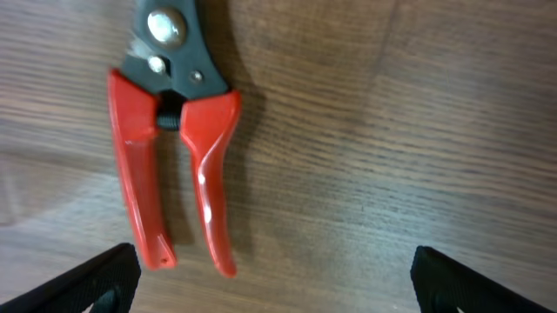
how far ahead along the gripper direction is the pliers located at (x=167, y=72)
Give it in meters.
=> Only counting the approach direction, the pliers located at (x=167, y=72) is forward of the fingertip plane by 0.037 meters.
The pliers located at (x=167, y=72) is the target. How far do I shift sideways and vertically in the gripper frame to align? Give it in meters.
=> To center the pliers located at (x=167, y=72) on the tool axis, the gripper moves 0.041 meters to the left and 0.056 meters up.
